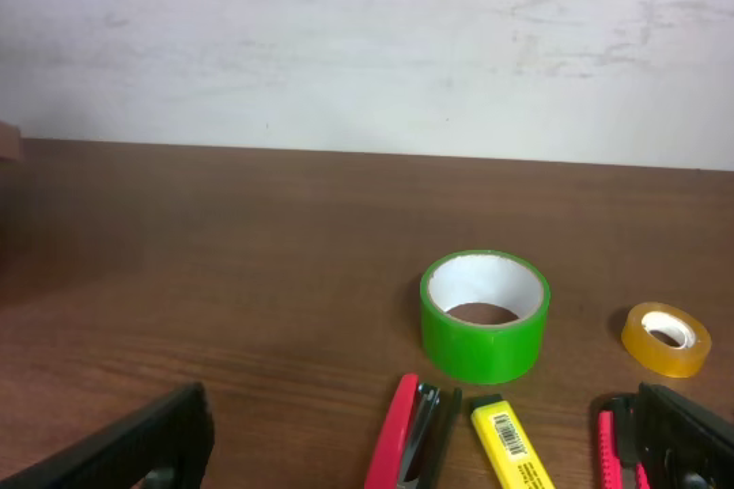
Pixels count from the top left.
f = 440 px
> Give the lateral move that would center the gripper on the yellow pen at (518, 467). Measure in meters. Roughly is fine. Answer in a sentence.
In the left-right direction, the yellow pen at (518, 467) is displaced from the claw by 0.05 meters right.
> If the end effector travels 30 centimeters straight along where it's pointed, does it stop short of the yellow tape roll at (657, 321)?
No.
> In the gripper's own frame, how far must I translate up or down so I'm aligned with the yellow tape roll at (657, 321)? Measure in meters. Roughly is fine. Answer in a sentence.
The gripper's vertical error to the yellow tape roll at (657, 321), expressed in its own frame, is 0.12 meters down.
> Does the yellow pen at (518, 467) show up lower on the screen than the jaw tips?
Yes.
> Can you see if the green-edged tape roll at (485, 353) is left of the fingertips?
No.
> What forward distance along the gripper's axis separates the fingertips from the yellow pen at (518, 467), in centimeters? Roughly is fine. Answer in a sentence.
Looking down the gripper's axis, the fingertips are behind the yellow pen at (518, 467) by 9 centimeters.
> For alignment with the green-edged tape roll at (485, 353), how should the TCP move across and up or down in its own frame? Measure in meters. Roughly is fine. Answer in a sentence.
The alignment correction needed for the green-edged tape roll at (485, 353) in the gripper's frame is 0.04 meters right and 0.11 meters down.
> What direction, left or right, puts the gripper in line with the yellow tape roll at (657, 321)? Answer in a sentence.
Compared with the jaws, the yellow tape roll at (657, 321) is off to the right.
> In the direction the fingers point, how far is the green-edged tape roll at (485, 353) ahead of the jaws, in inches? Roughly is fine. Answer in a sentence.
The approach depth from the fingertips to the green-edged tape roll at (485, 353) is about 6 inches.
